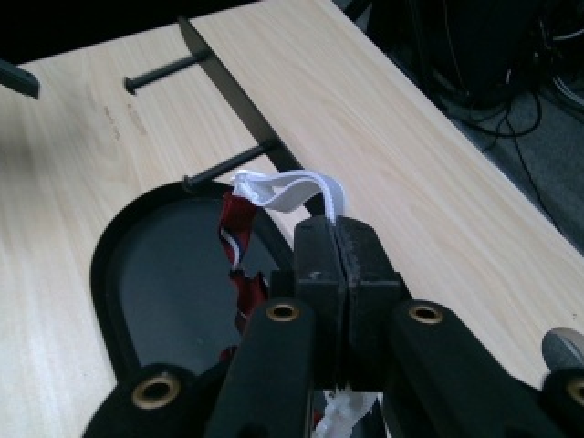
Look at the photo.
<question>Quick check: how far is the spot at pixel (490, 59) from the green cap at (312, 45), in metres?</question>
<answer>I'd need a view that shows the green cap, and this one doesn't.</answer>
<question>Is a peg in the frame? (Y/N)</question>
<answer>Y</answer>
<question>The spot at pixel (31, 115) is how far from the spot at pixel (533, 88), in metres?</question>
<answer>Between the spot at pixel (533, 88) and the spot at pixel (31, 115), the distance is 1.61 m.</answer>
